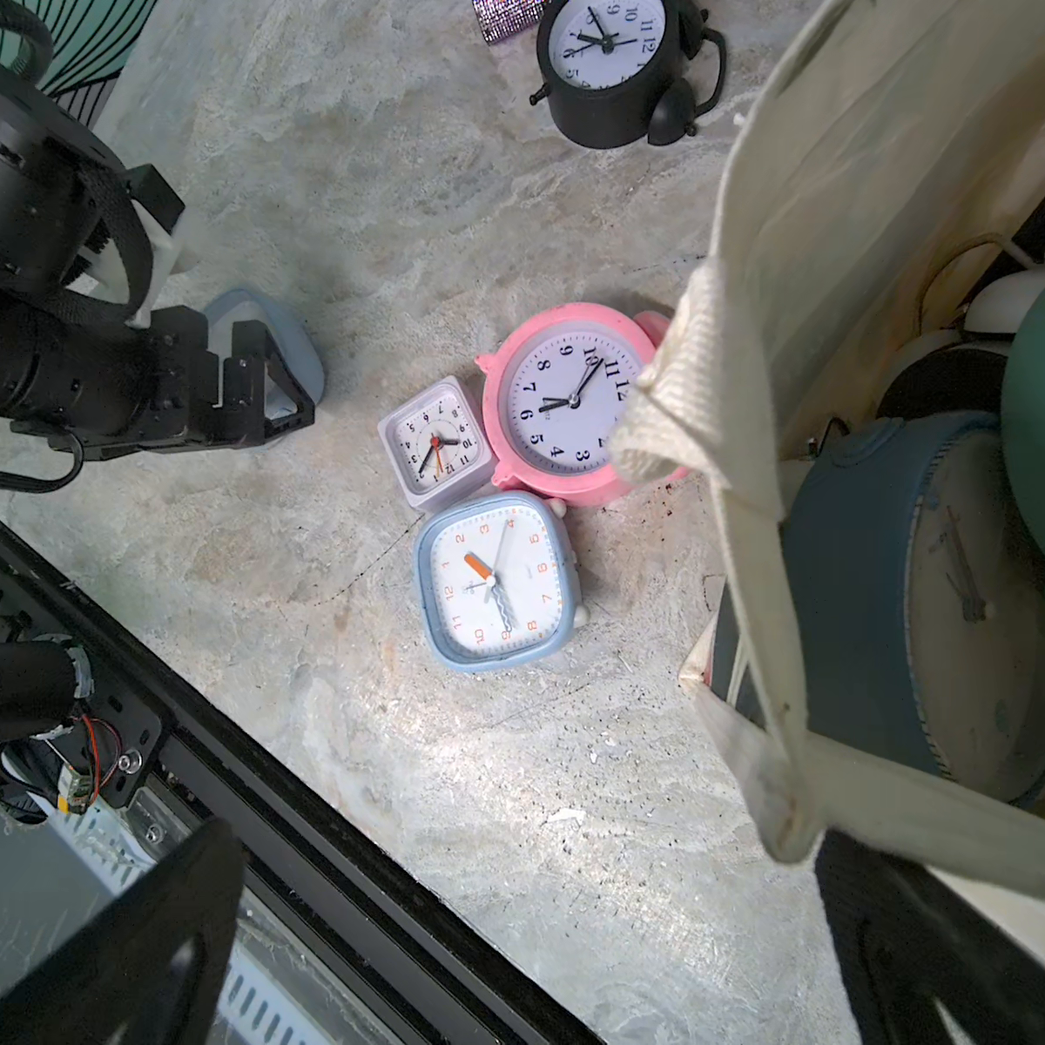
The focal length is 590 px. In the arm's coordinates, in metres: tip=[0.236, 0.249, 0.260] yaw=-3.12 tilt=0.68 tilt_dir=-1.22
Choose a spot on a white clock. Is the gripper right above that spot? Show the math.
White clock: at (432, 437)
Where the gripper would land: (635, 689)
Gap right in the image ≈ -0.119 m
Gap up in the image ≈ 0.141 m
Image right, in the arm's axes = (cos(yaw), sin(yaw)) = (cos(-3.12), sin(-3.12)) = (-1.000, -0.022)
Image up, in the arm's axes = (-sin(yaw), cos(yaw)) = (0.022, -1.000)
Move = gap right × image right + gap up × image up = -0.119 × (-1.000, -0.022) + 0.141 × (0.022, -1.000) = (0.122, -0.138) m
New position = tip + move = (0.236, 0.249) + (0.122, -0.138) = (0.358, 0.111) m
Distance to move = √(0.122² + (-0.138)²) = 0.184 m
Lined up (within 0.02 m)? 0.184 ≥ 0.02, so no
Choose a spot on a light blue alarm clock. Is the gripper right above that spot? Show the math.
Light blue alarm clock: at (496, 578)
Where the gripper would land: (635, 689)
Gap right in the image ≈ -0.076 m
Gap up in the image ≈ 0.059 m
Image right, in the arm's axes = (cos(yaw), sin(yaw)) = (cos(-3.12), sin(-3.12)) = (-1.000, -0.022)
Image up, in the arm's axes = (-sin(yaw), cos(yaw)) = (0.022, -1.000)
Move = gap right × image right + gap up × image up = -0.076 × (-1.000, -0.022) + 0.059 × (0.022, -1.000) = (0.077, -0.057) m
New position = tip + move = (0.236, 0.249) + (0.077, -0.057) = (0.313, 0.192) m
Distance to move = √(0.077² + (-0.057)²) = 0.096 m
Lined up (within 0.02 m)? 0.096 ≥ 0.02, so no
